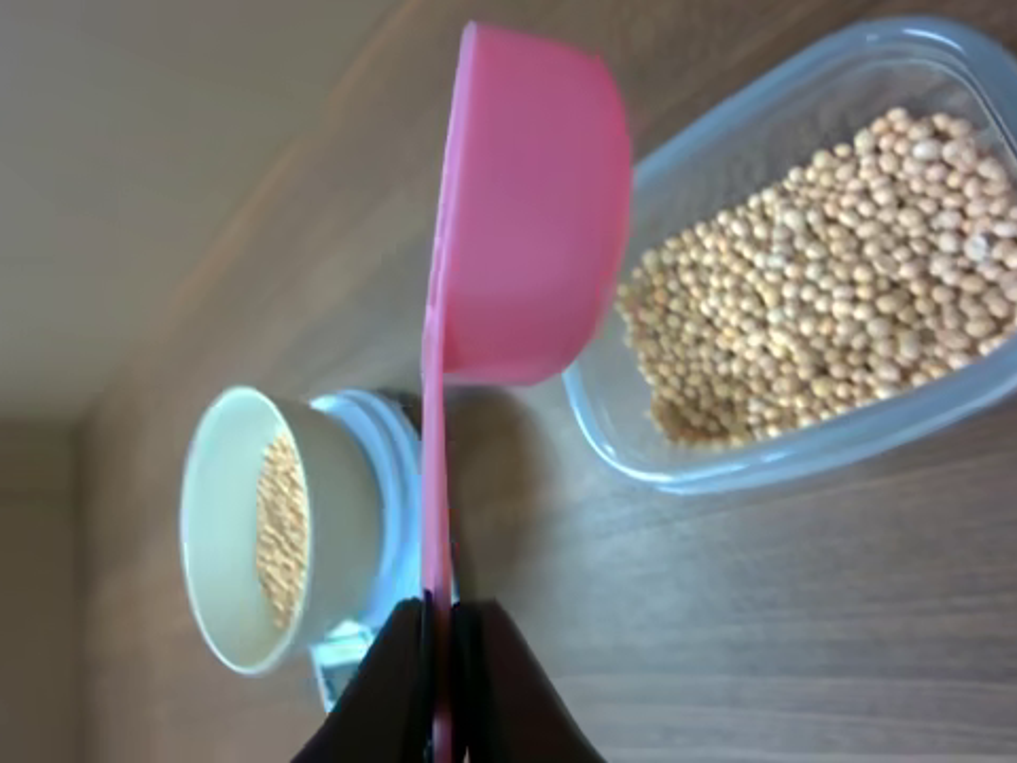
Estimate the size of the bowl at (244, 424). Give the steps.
Real size ≈ 14.1 cm
Opposite edges: (280, 399), (280, 662)
Size in pixels = 662 − 399 = 263 px
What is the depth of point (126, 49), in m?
0.488
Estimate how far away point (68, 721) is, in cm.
95.6
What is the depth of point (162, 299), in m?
0.814
